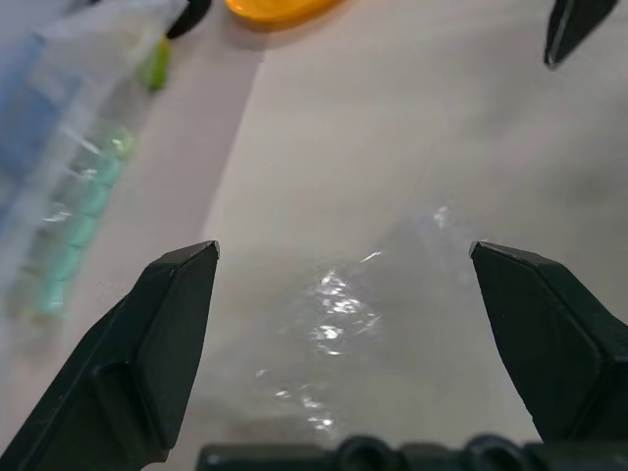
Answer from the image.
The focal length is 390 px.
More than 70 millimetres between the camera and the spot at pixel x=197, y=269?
yes

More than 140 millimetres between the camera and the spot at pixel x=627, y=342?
no

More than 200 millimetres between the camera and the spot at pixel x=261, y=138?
yes

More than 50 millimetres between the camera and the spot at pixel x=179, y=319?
yes

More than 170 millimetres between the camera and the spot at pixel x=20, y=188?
yes

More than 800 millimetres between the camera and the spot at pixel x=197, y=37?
no

